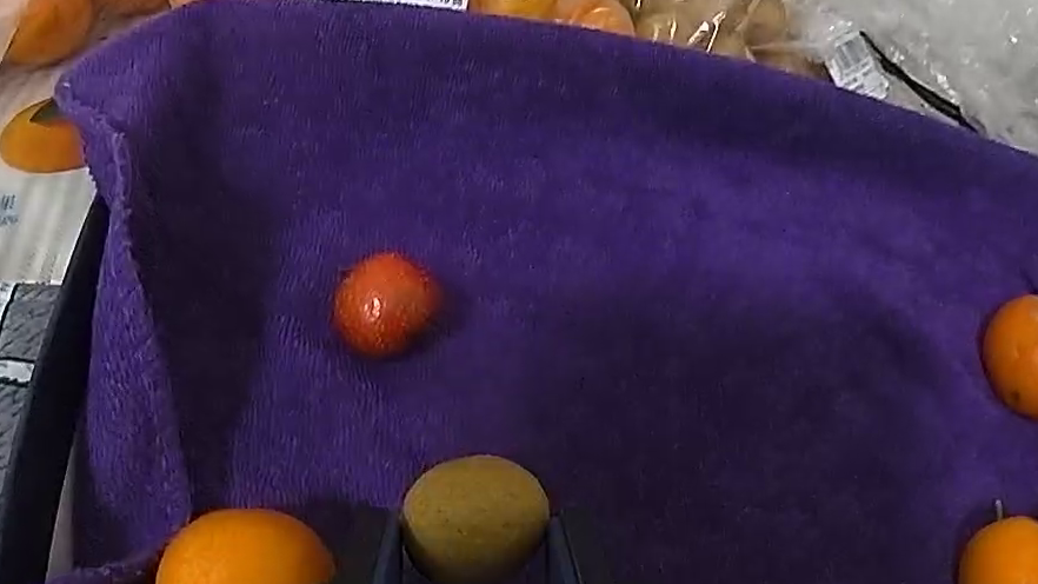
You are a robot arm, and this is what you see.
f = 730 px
Is the small red fruit at 387,297 too wide for gripper fingers that max out at 10 millimeters? Format: JSON
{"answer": true}
To get to the small red fruit at 387,297 in this view, which way must the purple towel at 720,286 slide, left or right? Format: JSON
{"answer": "left"}
